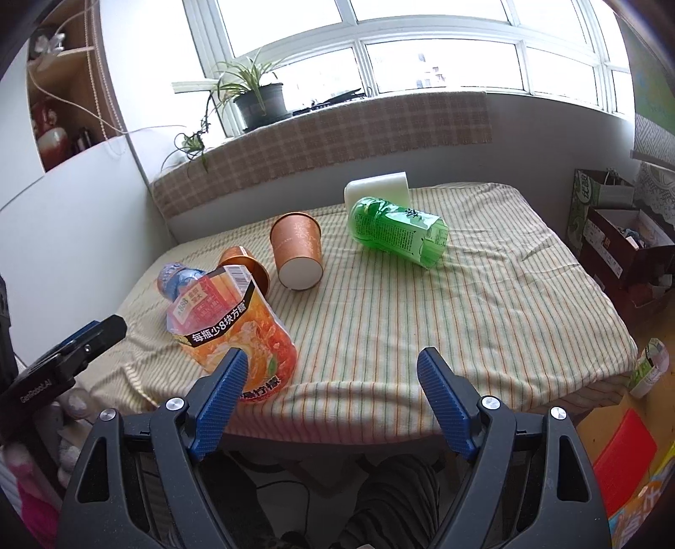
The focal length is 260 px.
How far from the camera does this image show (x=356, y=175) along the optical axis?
552 millimetres

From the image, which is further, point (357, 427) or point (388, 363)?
point (388, 363)

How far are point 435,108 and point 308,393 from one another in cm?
56.5

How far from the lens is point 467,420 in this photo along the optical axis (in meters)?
0.063

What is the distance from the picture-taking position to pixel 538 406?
0.435ft

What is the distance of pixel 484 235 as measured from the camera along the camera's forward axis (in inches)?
11.79

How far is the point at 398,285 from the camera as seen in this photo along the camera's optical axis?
0.276 metres

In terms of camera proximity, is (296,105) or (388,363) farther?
(296,105)

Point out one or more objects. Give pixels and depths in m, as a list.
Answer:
- white cup [379, 190]: 0.346 m
- green bottle cup [399, 236]: 0.274 m

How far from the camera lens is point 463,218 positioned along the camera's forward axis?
0.336m

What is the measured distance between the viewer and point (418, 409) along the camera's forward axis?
0.539 ft

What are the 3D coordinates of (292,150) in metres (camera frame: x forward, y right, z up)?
(0.533, -0.090, 0.296)

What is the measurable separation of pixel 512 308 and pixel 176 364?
1.221ft

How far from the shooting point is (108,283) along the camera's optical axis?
481 millimetres

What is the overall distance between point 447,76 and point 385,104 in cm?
90.8

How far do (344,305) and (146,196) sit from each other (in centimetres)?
72.5

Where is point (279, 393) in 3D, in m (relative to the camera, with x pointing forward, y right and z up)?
(0.207, -0.045, -0.097)

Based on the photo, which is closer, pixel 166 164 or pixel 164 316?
pixel 164 316
